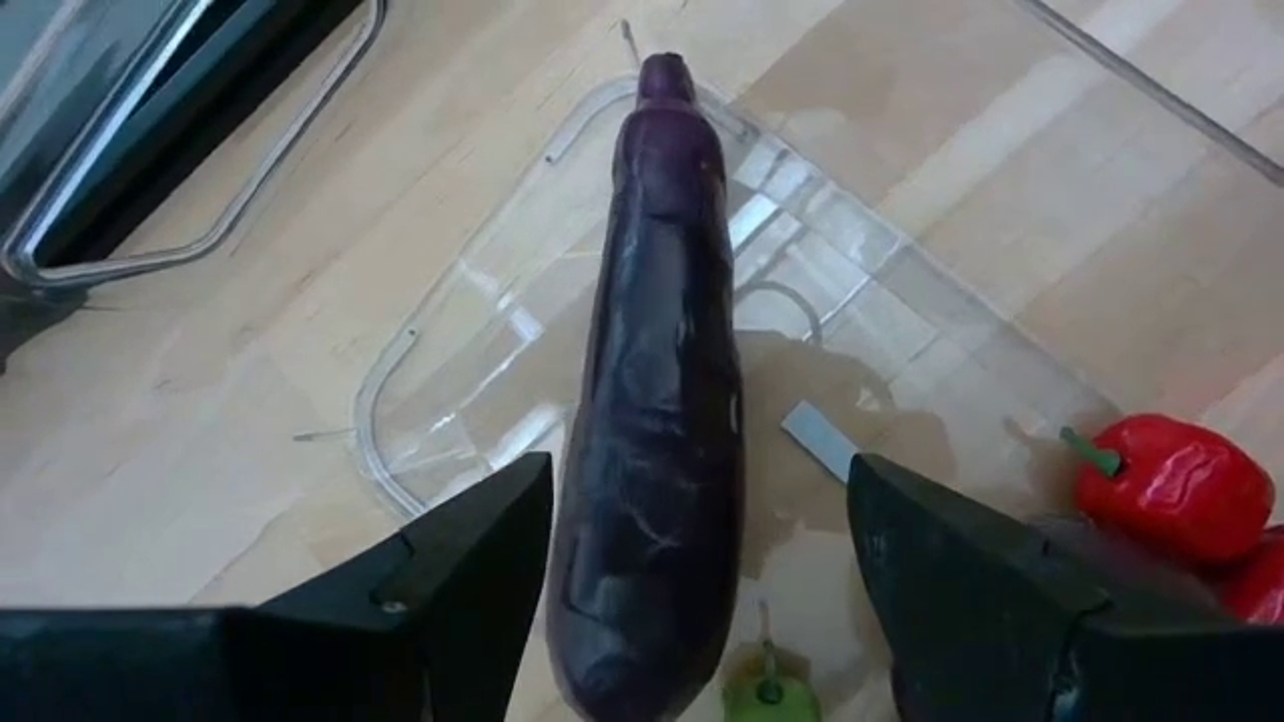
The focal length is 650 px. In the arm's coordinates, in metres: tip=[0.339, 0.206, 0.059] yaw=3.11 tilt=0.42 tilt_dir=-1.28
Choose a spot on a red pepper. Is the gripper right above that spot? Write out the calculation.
Red pepper: pixel (1174, 488)
Spot straight below the gripper: (710, 475)
Offset right in the picture: about 0.098 m
Offset up in the picture: about -0.006 m
Picture right, in the arm's axes = (cos(yaw), sin(yaw)) = (cos(3.11), sin(3.11)) = (-1.000, 0.032)
Picture up, in the arm's axes = (-sin(yaw), cos(yaw)) = (-0.032, -1.000)
Move = offset right * picture right + offset up * picture up = 0.098 * (-1.000, 0.032) + (-0.006) * (-0.032, -1.000) = (-0.098, 0.009) m
New position = tip + move = (0.339, 0.206) + (-0.098, 0.009) = (0.241, 0.215) m
Distance to move = sqrt((-0.098)^2 + 0.009^2) = 0.098 m
Lined up (within 0.02 m)? 0.098 >= 0.02, so no
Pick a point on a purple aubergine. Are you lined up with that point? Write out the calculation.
Purple aubergine: pixel (653, 404)
Spot straight below the gripper: (710, 475)
Offset right in the picture: about -0.010 m
Offset up in the picture: about 0.014 m
Picture right, in the arm's axes = (cos(yaw), sin(yaw)) = (cos(3.11), sin(3.11)) = (-1.000, 0.032)
Picture up, in the arm's axes = (-sin(yaw), cos(yaw)) = (-0.032, -1.000)
Move = offset right * picture right + offset up * picture up = -0.010 * (-1.000, 0.032) + 0.014 * (-0.032, -1.000) = (0.010, -0.014) m
New position = tip + move = (0.339, 0.206) + (0.010, -0.014) = (0.349, 0.192) m
Distance to move = sqrt(0.010^2 + (-0.014)^2) = 0.017 m
Lined up (within 0.02 m)? 0.017 < 0.02, so yes
